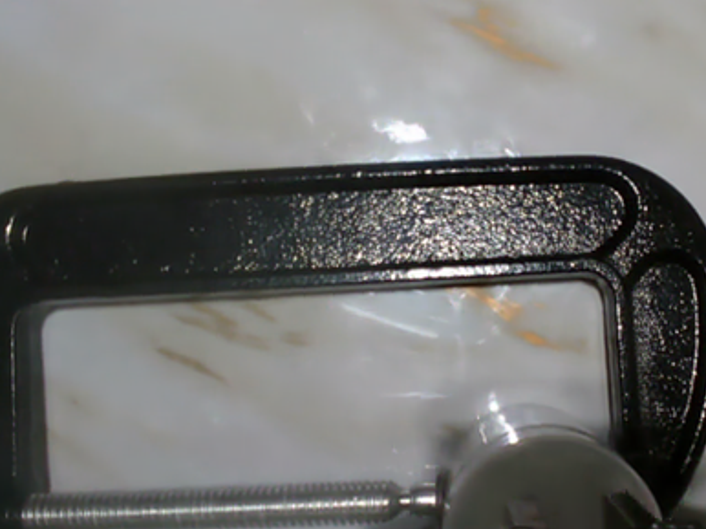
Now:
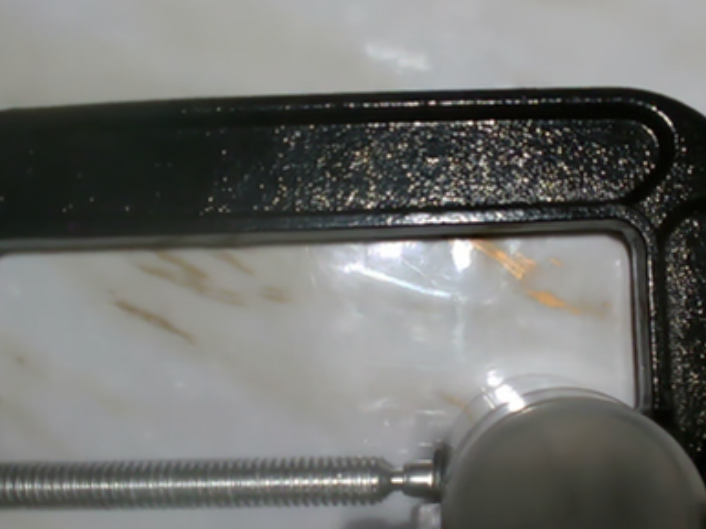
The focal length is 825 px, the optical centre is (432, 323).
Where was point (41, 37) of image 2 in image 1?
[85, 119]
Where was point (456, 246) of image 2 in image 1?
[452, 293]
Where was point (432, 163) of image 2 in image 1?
[429, 224]
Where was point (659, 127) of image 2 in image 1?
[624, 189]
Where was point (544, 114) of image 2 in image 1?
[525, 179]
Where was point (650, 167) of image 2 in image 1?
[617, 224]
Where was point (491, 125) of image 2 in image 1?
[479, 190]
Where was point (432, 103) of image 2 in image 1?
[428, 172]
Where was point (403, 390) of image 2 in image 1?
[408, 420]
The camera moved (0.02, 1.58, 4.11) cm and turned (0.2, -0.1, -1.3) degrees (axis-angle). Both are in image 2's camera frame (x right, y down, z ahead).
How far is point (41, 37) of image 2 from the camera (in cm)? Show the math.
Same point in image 1: (85, 119)
Lens distortion: small
Corrected for the turn = (85, 119) rotated by (-0.2, 0.1, 1.3) degrees = (92, 114)
Disparity in y = 114 - 37 = 77 px
Pixels from centre = 114 - 323 = -209 px
Depth = (focal length * move down - pixels from centre * move ahead) / disparity = (825 * 1.58 - (-209) * 4.11) / 77 = (1303.5 - (-858.99)) / 77 = 2162.49 / 77 = 28.1 cm
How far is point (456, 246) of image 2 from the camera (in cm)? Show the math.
Same point in image 1: (452, 293)
Lens distortion: small
Corrected for the turn = (452, 293) rotated by (-0.2, 0.1, 1.3) degrees = (454, 296)
Disparity in y = 296 - 246 = 50 px
Pixels from centre = 296 - 323 = -27 px
Depth = (focal length * move down - pixels from centre * move ahead) / disparity = (825 * 1.58 - (-27) * 4.11) / 50 = (1303.5 - (-110.97)) / 50 = 1414.47 / 50 = 28.3 cm
